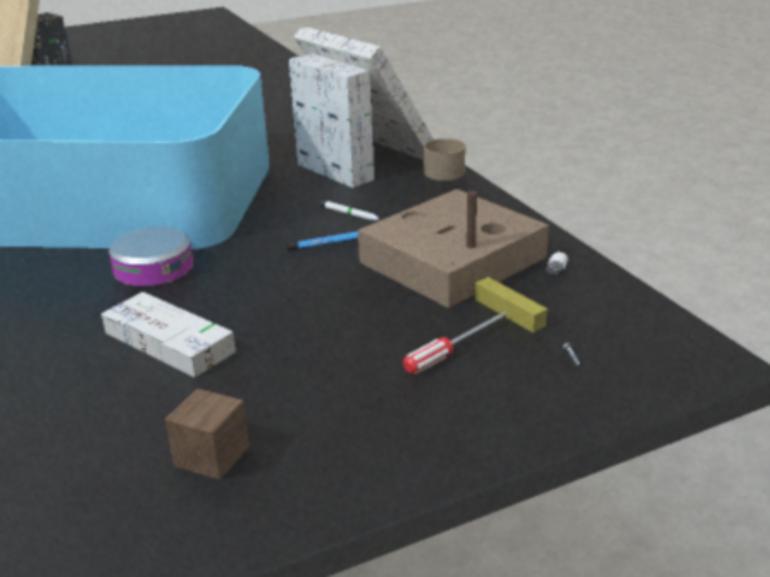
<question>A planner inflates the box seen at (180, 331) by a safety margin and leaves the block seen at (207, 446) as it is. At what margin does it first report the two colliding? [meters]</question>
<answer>0.083 meters</answer>
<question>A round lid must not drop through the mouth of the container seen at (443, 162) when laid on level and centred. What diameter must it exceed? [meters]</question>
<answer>0.053 meters</answer>
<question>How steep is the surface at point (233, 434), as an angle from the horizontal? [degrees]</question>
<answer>90 deg</answer>
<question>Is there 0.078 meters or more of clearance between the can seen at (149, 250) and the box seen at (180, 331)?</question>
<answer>no</answer>
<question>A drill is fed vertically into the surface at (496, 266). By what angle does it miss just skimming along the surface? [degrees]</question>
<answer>0 deg</answer>
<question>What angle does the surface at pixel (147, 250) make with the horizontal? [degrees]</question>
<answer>1 deg</answer>
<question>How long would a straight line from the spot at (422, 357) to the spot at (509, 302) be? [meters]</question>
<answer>0.123 meters</answer>
